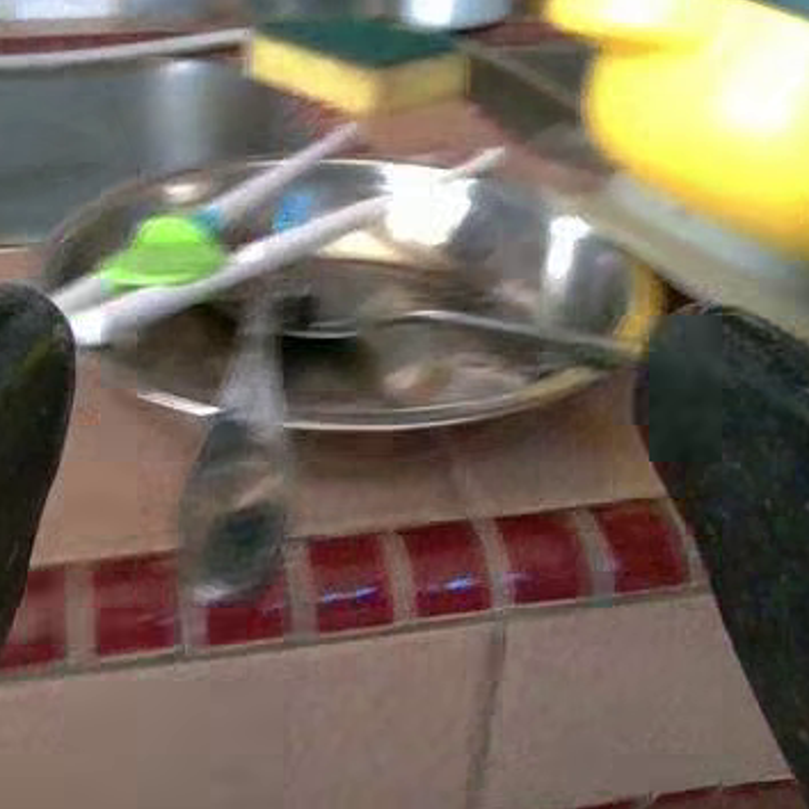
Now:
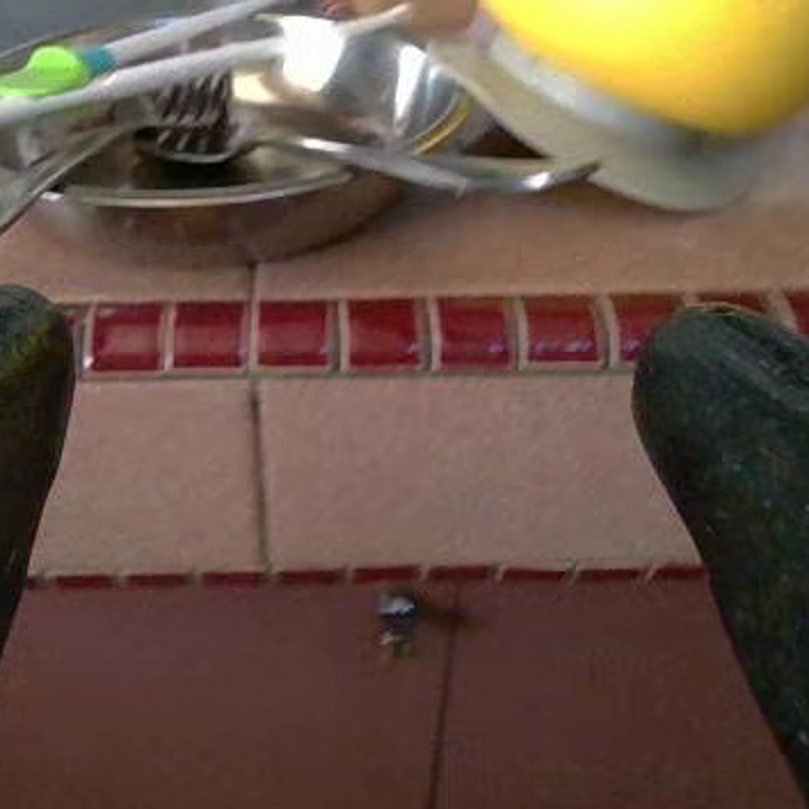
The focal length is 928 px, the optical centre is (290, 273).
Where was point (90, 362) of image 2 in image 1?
[312, 618]
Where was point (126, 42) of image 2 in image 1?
[225, 202]
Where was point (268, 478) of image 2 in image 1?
[494, 726]
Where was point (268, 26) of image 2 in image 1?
[367, 175]
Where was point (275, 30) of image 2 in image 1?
[377, 180]
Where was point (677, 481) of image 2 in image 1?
on the gripper
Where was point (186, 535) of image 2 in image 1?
[384, 802]
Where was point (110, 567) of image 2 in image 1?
out of view
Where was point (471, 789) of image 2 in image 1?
out of view
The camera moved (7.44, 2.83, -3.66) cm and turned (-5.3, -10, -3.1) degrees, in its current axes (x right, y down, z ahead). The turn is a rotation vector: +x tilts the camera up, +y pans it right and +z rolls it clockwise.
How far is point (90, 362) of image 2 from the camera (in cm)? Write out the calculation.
Same point in image 1: (312, 618)
Lens distortion: small
With the camera's turn undone = (312, 618) rotated by (5.3, 10, 3.1) degrees = (457, 533)
Disparity in x = 457 - 90 = 367 px
Pixels from centre = 457 - 290 = 167 px
Depth = (focal length * move right - pixels from centre * move ahead) / disparity = (928 * 7.44 - 167 * (-3.66)) / 367 = (6904.32 - (-611.22)) / 367 = 7515.54 / 367 = 20.5 cm
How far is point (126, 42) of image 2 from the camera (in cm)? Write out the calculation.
Same point in image 1: (225, 202)
Lens distortion: small
With the camera's turn undone = (225, 202) rotated by (5.3, 10, 3.1) degrees = (394, 115)
Disparity in x = 394 - 126 = 268 px
Pixels from centre = 394 - 290 = 104 px
Depth = (focal length * move right - pixels from centre * move ahead) / disparity = (928 * 7.44 - 104 * (-3.66)) / 268 = (6904.32 - (-380.64)) / 268 = 7284.96 / 268 = 27.2 cm
